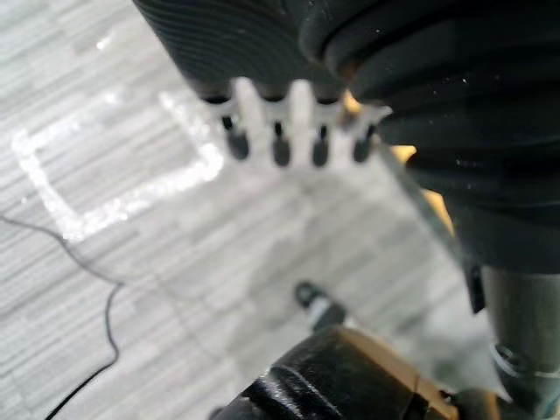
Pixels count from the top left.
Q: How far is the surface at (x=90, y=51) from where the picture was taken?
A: 666 millimetres
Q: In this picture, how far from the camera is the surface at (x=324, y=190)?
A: 623 millimetres
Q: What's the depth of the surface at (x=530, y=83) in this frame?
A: 79 millimetres
